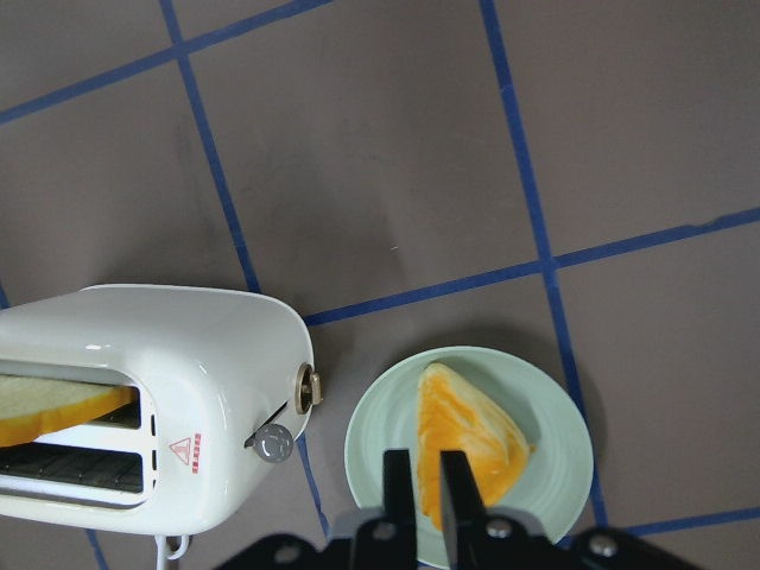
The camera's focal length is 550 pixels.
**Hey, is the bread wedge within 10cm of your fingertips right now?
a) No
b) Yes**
a

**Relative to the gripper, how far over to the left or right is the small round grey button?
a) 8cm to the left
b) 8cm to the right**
a

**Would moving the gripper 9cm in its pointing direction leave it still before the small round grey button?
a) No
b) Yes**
b

